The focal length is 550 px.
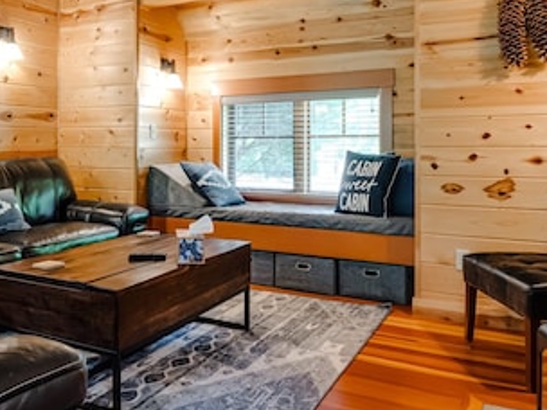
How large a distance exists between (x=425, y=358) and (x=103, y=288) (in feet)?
5.22

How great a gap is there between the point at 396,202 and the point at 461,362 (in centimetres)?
147

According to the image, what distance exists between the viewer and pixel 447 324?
331 centimetres

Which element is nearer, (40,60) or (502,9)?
(502,9)

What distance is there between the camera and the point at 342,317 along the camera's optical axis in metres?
3.32

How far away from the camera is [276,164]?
4934 mm

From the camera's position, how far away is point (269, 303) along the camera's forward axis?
140 inches

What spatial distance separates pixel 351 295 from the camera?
12.4 feet

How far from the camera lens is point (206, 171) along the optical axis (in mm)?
4488

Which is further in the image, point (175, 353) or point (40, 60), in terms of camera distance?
point (40, 60)

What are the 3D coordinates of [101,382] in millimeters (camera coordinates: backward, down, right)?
(-2287, 736, -725)

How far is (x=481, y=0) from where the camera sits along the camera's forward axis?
318cm

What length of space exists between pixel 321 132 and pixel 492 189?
5.90ft

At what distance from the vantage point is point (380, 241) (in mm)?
3708

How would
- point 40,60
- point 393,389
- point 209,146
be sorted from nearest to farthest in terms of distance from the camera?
point 393,389 < point 40,60 < point 209,146

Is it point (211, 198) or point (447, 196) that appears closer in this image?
point (447, 196)

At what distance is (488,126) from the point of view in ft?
10.6

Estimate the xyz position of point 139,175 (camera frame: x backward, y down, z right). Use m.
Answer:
(-4.28, -0.24, -1.08)

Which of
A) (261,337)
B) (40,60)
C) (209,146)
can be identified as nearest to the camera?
(261,337)

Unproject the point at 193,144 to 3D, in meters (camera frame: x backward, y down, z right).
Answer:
(-5.12, -0.57, -0.77)

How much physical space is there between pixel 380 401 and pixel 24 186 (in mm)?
2674

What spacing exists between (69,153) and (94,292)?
278cm

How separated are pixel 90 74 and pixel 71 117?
410 millimetres
